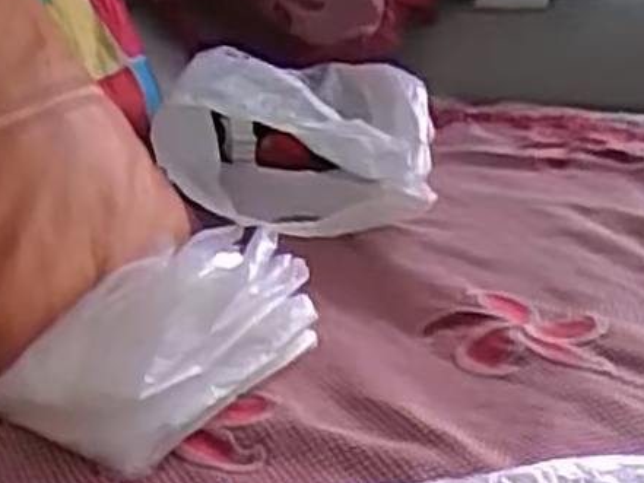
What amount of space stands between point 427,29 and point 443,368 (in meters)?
0.70

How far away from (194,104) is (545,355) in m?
0.43

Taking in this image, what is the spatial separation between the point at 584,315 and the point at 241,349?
0.970 feet

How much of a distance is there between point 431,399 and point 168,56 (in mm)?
693

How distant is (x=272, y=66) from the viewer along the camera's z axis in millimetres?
1193

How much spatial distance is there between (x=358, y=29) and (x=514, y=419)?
2.365 ft

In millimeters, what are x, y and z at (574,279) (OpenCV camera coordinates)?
(217, 33, 984)

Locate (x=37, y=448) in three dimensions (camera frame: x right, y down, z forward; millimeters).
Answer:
(-194, 141, 769)

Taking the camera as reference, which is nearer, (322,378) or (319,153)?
(322,378)

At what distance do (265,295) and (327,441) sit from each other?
13.7 centimetres

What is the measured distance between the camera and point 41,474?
2.487ft

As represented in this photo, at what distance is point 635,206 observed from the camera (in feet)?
3.67

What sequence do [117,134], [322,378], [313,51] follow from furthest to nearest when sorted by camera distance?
[313,51], [117,134], [322,378]

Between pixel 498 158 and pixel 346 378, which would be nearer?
pixel 346 378

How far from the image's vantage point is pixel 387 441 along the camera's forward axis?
2.575 ft

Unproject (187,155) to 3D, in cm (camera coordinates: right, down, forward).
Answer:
(-13.2, -8.4, 112.9)

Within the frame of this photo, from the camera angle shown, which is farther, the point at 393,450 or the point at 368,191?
the point at 368,191

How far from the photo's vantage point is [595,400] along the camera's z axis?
2.750 feet

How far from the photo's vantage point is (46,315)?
82.7 centimetres

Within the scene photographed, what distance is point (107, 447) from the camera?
0.77 m

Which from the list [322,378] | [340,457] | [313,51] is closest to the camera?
[340,457]

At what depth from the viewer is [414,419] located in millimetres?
803

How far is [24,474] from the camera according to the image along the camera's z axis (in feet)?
2.49
